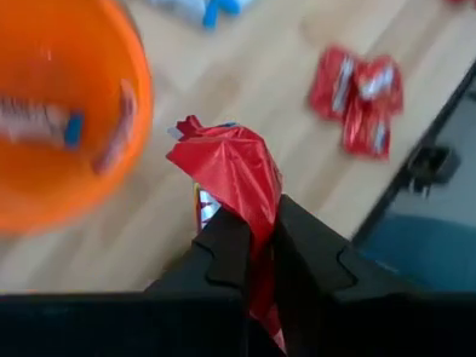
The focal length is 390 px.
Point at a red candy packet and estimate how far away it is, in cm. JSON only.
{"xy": [332, 91], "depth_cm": 45.4}
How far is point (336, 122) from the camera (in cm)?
46.8
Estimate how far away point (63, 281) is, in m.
0.38
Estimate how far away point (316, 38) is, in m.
0.45
